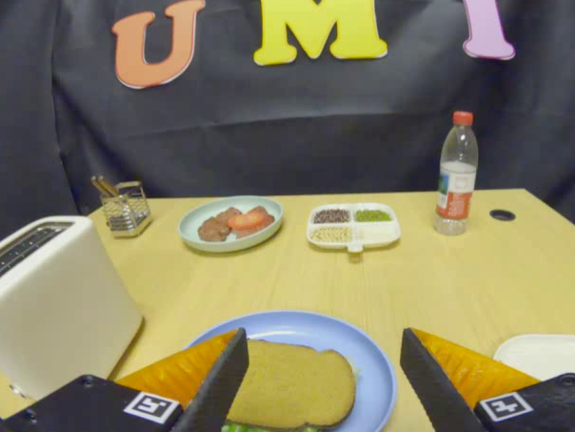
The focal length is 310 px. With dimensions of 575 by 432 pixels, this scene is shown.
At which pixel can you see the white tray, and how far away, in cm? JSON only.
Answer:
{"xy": [553, 357], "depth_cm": 18.4}

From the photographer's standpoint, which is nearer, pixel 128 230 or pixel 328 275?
pixel 328 275

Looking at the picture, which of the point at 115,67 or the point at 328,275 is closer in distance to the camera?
the point at 328,275

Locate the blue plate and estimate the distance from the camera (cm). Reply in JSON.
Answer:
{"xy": [375, 400], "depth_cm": 20.0}

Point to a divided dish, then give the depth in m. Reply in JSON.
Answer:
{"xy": [354, 226], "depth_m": 0.520}

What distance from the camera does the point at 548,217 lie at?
47.0 centimetres

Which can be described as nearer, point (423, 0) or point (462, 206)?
point (462, 206)

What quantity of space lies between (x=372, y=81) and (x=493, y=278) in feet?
2.02

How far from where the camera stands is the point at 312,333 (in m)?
0.30

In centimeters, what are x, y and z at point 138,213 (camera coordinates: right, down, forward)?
(-32.4, -0.3, 60.8)

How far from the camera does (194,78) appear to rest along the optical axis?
742 mm

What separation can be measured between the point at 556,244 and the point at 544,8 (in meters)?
0.81

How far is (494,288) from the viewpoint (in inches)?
12.86

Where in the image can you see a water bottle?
(457, 176)

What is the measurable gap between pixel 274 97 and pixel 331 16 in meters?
0.30

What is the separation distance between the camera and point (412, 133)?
28.99 inches

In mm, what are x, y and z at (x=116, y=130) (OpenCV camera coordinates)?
(-539, -286, 802)

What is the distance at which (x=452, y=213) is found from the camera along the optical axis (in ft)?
1.51

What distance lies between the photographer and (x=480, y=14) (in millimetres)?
525

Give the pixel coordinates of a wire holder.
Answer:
[128,209]

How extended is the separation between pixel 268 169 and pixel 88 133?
636 mm

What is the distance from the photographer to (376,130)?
0.75m
